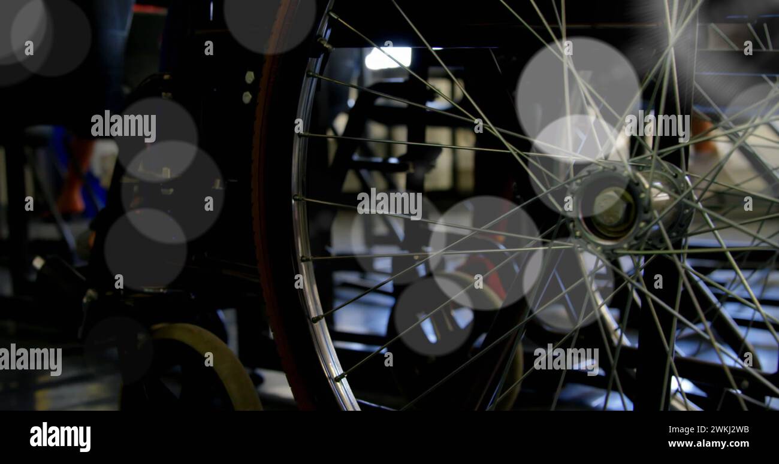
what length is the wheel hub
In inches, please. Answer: 3.5 inches.
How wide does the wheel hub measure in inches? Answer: 2.5 inches.
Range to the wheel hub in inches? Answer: 30.8 inches.
